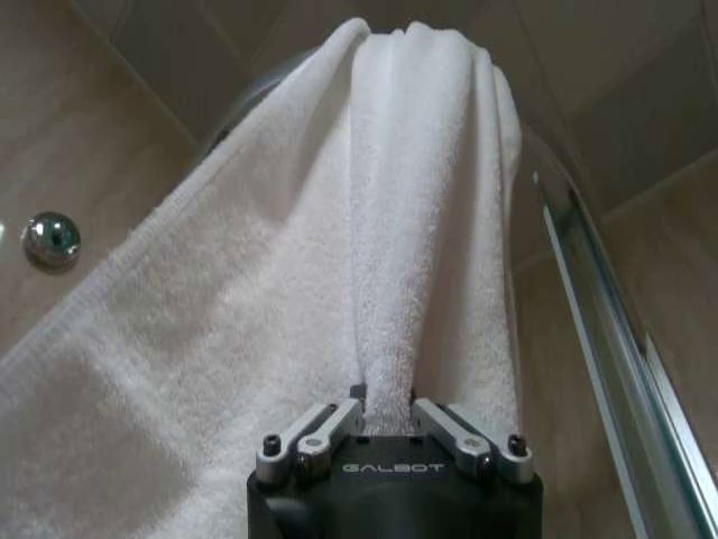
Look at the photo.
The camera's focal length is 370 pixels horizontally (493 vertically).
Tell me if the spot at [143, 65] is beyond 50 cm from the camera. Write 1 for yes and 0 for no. 1
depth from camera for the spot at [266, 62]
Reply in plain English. The spot at [266, 62] is at a depth of 98.2 cm.
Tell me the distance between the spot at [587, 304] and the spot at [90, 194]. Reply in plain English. The 3D distance between the spot at [587, 304] and the spot at [90, 194] comes to 104.1 cm.
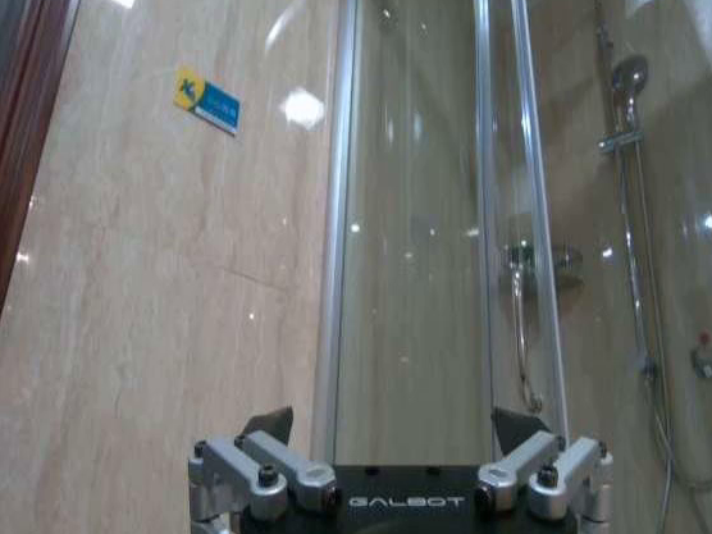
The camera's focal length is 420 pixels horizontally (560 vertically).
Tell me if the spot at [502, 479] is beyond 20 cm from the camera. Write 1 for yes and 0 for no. 0
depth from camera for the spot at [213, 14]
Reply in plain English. The spot at [213, 14] is at a depth of 84.5 cm.
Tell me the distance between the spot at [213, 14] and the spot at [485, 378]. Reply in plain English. The 3D distance between the spot at [213, 14] and the spot at [485, 378] comes to 72.7 cm.
